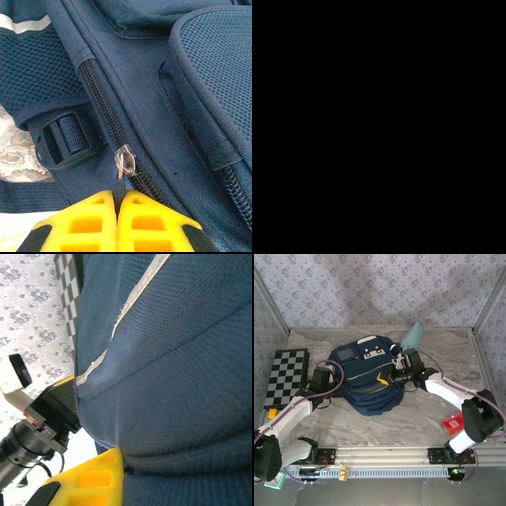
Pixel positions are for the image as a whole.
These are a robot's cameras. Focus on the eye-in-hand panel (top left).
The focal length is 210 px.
Range to the point at x=156, y=226?

71 mm.

Find the depth of the point at x=30, y=212.

162 mm.

From where this photo was taken, how far away is the point at x=43, y=117?

138 mm.

The point at x=156, y=226 and the point at x=145, y=204: distance?

9 mm.

closest to cam between the point at x=145, y=204 and the point at x=9, y=242?

The point at x=145, y=204.

What is the direct line distance between the point at x=30, y=212 and the point at x=37, y=167?

37 mm.

